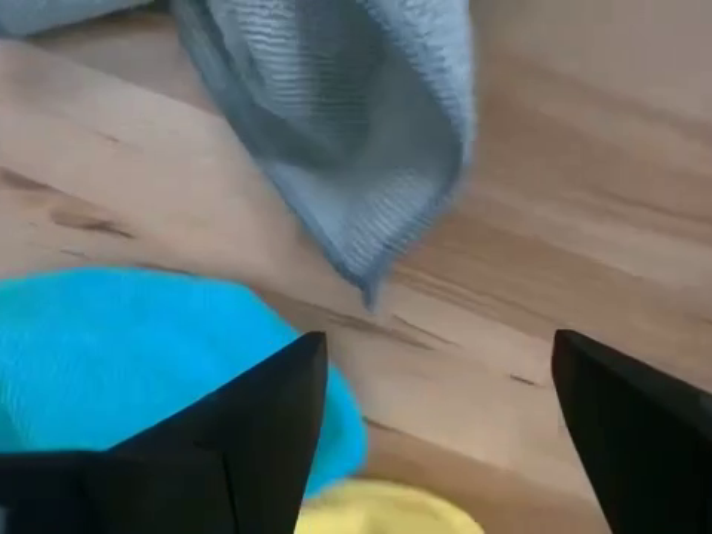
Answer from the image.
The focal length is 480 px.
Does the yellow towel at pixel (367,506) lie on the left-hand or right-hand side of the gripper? left
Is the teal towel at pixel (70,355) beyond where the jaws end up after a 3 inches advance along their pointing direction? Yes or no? no
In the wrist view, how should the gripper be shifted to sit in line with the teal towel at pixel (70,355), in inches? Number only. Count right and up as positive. [-4.9, -1.2]
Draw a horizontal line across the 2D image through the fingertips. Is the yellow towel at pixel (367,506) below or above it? below
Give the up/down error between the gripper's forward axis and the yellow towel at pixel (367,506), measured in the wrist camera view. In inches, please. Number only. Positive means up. -3.4
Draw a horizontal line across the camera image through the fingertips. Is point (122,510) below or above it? below
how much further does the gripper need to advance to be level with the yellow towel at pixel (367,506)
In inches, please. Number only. 1.5
